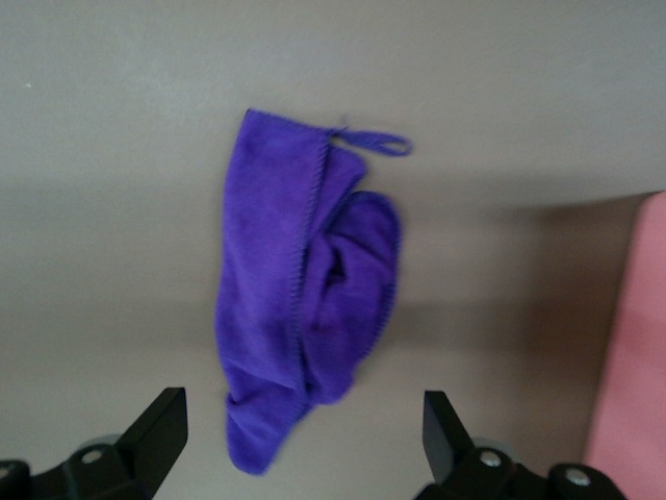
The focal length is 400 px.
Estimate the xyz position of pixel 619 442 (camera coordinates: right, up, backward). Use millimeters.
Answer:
(179, -120, -251)

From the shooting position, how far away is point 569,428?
0.284 m

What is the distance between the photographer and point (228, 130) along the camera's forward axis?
24.3 cm

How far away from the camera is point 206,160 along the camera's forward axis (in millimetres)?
250

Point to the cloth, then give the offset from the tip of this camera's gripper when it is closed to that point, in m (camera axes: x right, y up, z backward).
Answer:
(307, 302), offset (-0.006, 0.030, -0.071)

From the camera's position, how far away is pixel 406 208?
250mm

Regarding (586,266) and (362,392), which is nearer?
(586,266)

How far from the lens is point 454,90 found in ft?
0.746

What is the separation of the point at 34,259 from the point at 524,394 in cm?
35.3

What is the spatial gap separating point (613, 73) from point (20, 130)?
0.353 meters

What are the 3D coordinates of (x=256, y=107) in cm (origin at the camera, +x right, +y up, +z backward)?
(-4.7, 8.5, -23.9)

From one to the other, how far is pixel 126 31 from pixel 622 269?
33.1cm

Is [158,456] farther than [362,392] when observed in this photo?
No

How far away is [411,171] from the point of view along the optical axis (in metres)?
0.243

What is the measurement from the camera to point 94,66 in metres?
0.237

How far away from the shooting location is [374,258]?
0.237 meters

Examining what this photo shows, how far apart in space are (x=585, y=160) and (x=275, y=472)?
1.015 feet
